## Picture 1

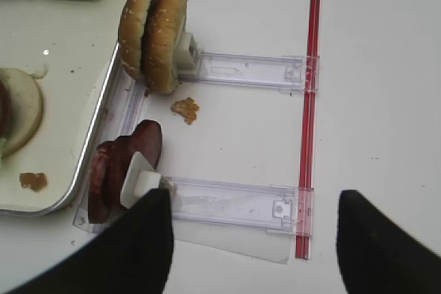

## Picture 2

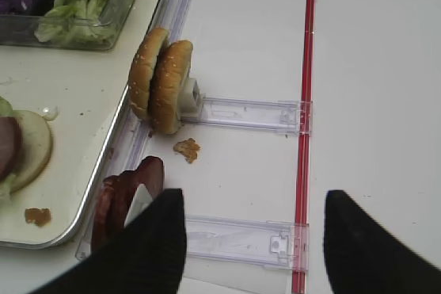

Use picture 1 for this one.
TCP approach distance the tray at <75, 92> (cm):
25.1
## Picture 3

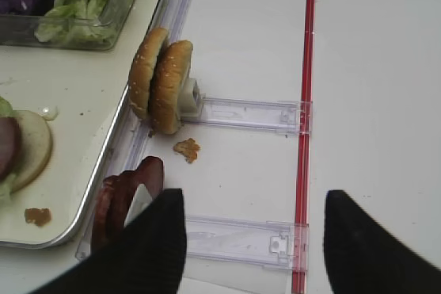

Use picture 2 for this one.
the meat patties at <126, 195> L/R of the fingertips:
left
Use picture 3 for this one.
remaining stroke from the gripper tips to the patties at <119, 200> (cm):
14.9
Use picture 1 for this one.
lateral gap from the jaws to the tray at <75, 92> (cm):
left: 16.9
